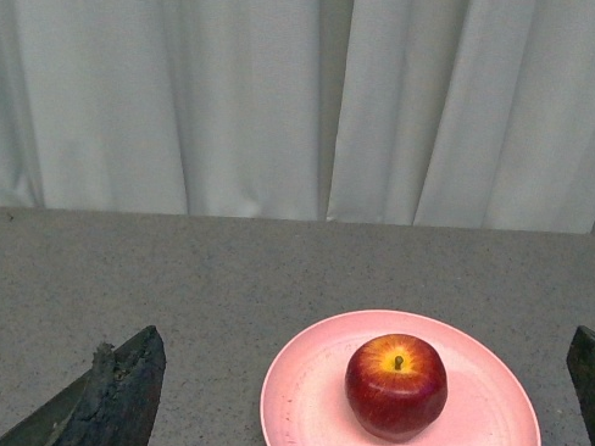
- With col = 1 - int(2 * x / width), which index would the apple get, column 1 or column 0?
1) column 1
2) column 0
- 2)
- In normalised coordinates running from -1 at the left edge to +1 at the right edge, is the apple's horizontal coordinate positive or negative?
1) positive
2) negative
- 1)
